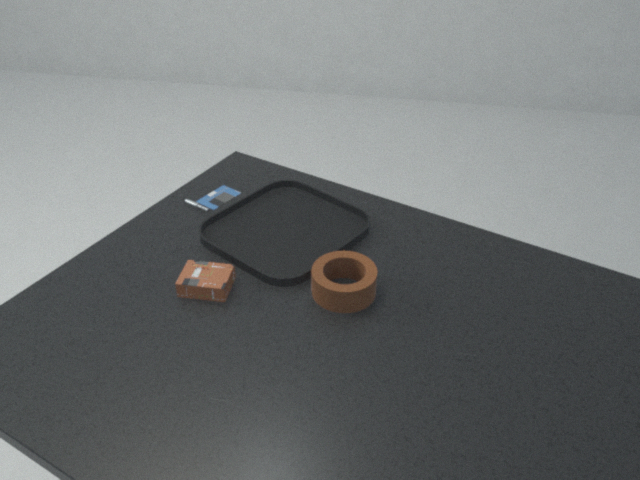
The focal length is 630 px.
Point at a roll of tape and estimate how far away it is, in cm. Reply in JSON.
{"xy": [341, 293], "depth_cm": 106.2}
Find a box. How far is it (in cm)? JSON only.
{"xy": [205, 281], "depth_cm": 110.7}
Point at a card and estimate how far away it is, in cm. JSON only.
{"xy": [218, 197], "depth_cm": 138.6}
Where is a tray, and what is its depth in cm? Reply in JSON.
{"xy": [283, 231], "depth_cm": 127.9}
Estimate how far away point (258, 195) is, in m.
1.381
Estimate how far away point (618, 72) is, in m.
3.704
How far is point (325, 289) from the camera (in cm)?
107.1
